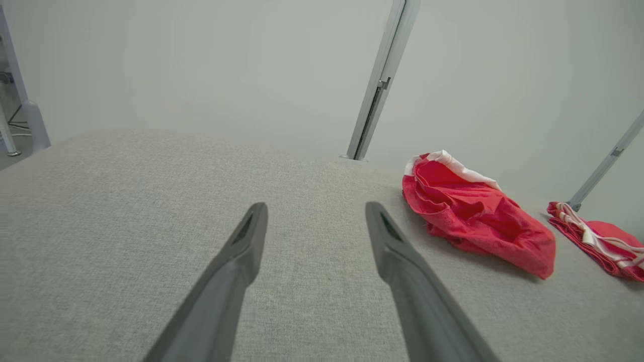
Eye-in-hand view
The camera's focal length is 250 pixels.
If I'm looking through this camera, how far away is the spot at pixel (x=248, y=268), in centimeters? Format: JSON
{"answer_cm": 8.0}
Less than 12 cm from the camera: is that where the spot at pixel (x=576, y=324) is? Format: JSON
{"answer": false}
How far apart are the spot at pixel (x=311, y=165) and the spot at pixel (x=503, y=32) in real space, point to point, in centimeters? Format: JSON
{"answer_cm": 73.5}
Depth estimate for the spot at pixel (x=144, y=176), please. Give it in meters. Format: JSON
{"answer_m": 0.294}
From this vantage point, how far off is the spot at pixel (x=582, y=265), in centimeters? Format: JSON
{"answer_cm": 33.8}
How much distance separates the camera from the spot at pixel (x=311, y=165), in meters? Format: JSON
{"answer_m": 0.422}
